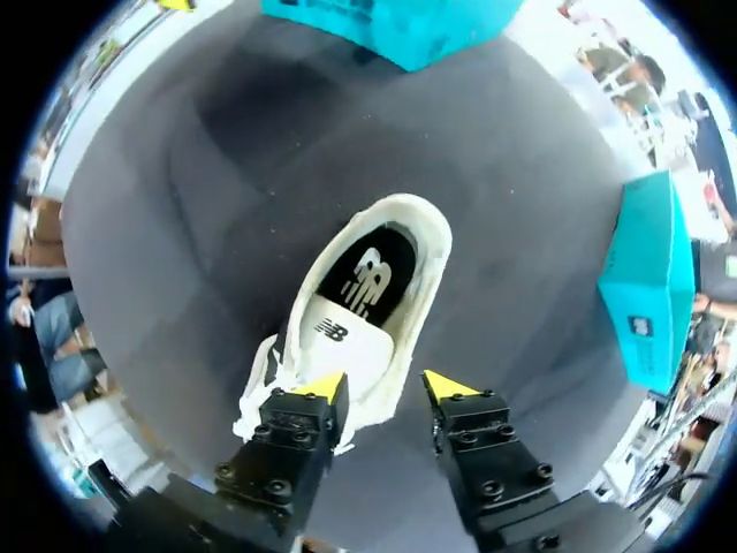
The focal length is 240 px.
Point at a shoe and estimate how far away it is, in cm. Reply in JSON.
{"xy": [370, 288], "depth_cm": 18.9}
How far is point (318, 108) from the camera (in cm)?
21.5
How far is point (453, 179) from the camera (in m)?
0.239
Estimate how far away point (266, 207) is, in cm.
21.4
